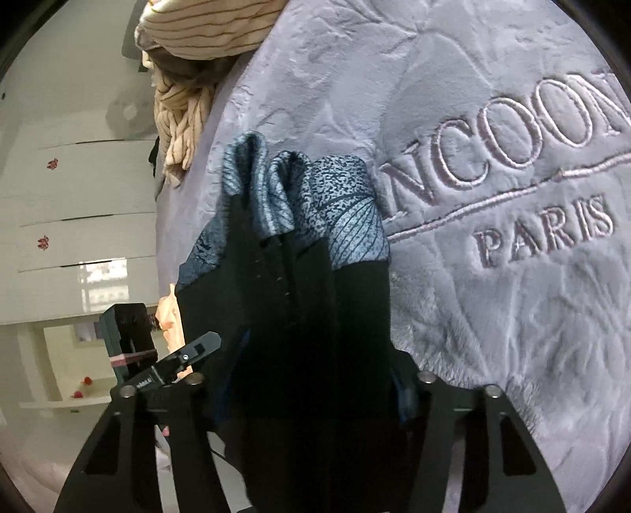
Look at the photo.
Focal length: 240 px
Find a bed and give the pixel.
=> [493, 316]
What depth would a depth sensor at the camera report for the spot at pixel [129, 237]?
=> About 154.2 cm.
